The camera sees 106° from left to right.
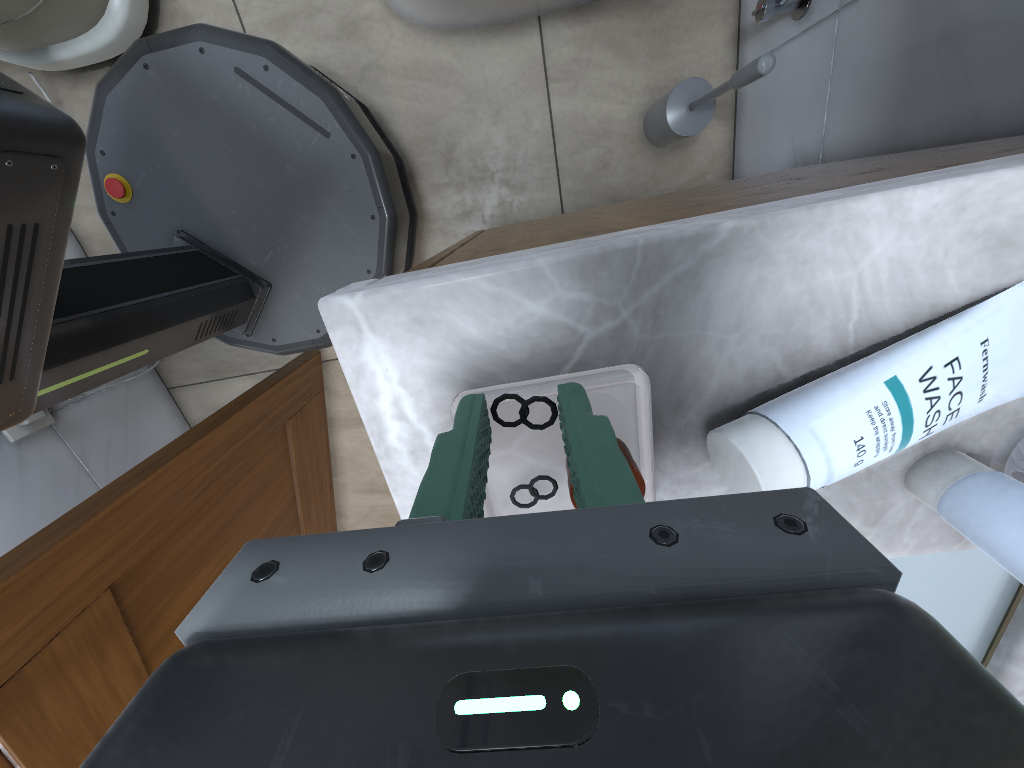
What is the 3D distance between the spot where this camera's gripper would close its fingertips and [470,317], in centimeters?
5.1

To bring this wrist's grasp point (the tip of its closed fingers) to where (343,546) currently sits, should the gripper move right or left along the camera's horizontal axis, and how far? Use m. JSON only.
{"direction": "left", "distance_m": 0.037}

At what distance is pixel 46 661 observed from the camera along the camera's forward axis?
1.528ft

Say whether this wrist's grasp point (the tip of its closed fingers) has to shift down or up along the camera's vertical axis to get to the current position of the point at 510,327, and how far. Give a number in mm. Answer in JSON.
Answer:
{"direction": "up", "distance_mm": 37}

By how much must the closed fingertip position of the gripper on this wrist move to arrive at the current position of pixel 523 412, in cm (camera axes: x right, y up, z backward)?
(0.0, -0.1, 0.2)

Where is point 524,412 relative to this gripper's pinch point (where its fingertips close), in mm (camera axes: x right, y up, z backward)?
(0, -1, 2)

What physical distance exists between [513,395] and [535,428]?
0.69 inches

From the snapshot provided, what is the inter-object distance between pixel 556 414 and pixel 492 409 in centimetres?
2.7

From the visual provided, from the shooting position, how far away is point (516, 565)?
0.07 metres

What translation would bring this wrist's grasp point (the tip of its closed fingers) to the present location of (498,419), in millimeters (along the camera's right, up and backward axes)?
(-10, -4, -1)

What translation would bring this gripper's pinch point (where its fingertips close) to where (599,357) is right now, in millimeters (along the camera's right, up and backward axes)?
(37, 23, -24)

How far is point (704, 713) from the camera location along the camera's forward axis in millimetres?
43

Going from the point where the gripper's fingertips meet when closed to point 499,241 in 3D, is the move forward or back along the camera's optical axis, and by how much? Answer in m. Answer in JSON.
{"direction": "forward", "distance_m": 0.221}

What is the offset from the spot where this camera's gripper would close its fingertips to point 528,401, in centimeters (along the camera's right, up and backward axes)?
(0.2, 0.3, 0.4)

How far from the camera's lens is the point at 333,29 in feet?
2.63

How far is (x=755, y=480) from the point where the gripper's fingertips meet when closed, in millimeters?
103

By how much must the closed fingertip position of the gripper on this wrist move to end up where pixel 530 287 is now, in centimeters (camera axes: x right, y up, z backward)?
(0.4, 5.4, -1.1)

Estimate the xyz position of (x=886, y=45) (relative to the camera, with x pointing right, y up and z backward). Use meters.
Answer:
(0.482, 0.436, -0.503)

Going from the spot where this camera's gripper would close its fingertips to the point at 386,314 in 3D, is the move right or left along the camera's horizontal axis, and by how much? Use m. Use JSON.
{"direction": "left", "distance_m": 0.063}
